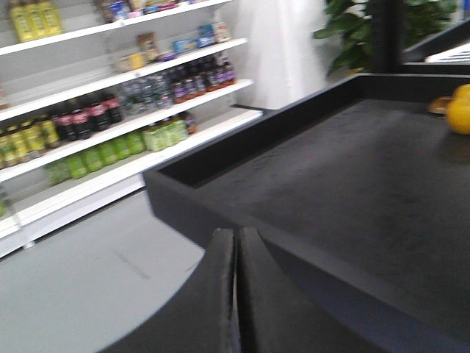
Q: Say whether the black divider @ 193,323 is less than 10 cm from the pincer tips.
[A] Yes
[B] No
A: A
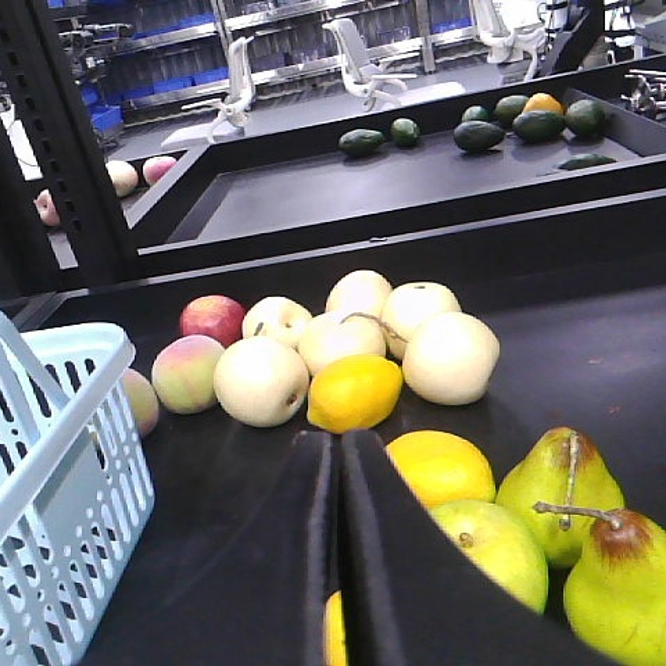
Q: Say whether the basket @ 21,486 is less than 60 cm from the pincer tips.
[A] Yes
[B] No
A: A
